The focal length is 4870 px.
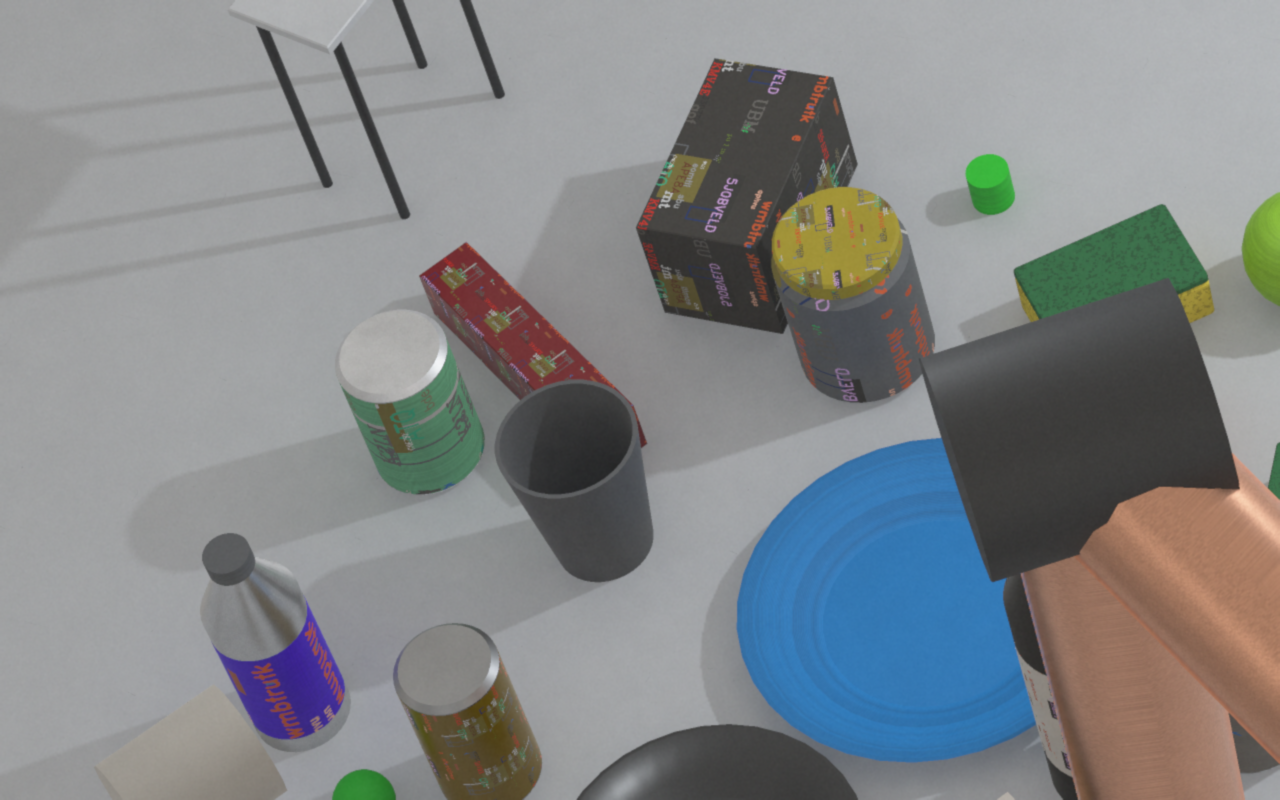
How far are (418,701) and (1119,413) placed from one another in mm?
837

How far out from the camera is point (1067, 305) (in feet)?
10.16

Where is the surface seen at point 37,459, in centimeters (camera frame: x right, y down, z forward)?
(-40.3, 4.0, 325.5)

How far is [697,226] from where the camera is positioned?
3.13 meters

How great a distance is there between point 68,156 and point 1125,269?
0.78 meters

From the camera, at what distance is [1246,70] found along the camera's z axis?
323.2cm

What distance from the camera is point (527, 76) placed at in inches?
132.53

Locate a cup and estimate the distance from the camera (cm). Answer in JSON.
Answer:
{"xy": [580, 476], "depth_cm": 311.0}

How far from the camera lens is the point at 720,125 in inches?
125.14

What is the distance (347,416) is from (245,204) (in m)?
0.21

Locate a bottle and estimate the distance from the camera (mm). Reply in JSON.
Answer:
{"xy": [271, 647], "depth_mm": 2977}

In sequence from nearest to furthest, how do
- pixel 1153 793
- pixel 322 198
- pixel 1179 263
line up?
pixel 1153 793, pixel 1179 263, pixel 322 198

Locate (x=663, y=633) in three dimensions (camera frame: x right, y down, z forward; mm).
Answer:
(15, 147, 3060)

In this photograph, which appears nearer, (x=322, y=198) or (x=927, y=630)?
(x=927, y=630)

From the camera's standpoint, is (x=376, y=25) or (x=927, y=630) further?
(x=376, y=25)

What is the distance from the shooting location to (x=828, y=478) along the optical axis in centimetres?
307.8

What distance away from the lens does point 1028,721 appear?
9.637ft

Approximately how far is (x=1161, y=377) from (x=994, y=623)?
84.1cm

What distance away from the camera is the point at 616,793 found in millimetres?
2977
